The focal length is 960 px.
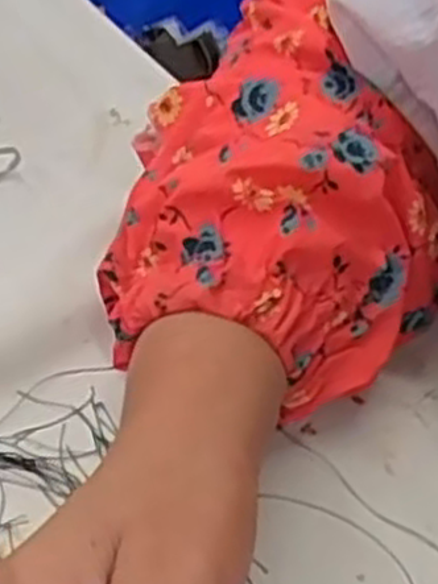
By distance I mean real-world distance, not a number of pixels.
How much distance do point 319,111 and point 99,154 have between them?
139 mm

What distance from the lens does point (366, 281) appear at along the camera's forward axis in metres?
0.328

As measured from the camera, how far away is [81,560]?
226 millimetres

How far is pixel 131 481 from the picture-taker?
0.247m

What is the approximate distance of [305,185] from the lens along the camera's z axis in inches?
12.67

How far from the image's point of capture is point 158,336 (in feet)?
0.990

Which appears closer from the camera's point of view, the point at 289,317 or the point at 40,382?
the point at 289,317

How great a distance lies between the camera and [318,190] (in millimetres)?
322

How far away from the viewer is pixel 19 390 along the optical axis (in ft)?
1.169

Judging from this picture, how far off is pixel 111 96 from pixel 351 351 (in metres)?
0.201

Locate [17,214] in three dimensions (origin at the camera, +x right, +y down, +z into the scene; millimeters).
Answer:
(-87, -34, 415)

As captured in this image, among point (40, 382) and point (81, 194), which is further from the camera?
point (81, 194)

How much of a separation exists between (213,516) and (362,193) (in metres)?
0.128

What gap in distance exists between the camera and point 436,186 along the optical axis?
372 millimetres

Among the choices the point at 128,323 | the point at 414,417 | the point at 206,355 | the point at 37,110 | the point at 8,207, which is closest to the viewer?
the point at 206,355

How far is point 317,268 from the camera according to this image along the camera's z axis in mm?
316

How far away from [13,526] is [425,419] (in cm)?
15.4

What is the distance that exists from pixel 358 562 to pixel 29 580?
0.133 m

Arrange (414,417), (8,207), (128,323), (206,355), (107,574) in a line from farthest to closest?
1. (8,207)
2. (414,417)
3. (128,323)
4. (206,355)
5. (107,574)

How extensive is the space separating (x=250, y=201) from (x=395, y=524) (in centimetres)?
11.9

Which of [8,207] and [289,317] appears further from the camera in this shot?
[8,207]

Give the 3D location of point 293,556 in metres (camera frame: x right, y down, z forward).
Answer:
(0.025, 0.088, 0.317)

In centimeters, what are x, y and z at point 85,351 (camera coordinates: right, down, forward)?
(-5.2, 2.3, 37.0)
